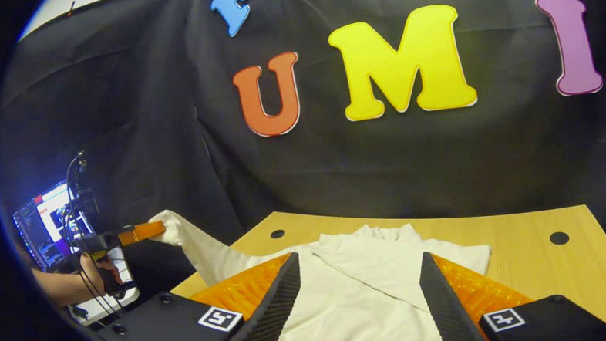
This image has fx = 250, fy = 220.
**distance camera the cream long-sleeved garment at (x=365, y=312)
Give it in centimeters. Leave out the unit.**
40.0

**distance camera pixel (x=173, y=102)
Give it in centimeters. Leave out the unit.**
100.0

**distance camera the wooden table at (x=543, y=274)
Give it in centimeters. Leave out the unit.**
27.3

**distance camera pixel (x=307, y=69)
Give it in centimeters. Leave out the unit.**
71.3

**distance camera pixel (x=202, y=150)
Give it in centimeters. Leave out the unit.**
109.7

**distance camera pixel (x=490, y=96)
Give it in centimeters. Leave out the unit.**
43.5

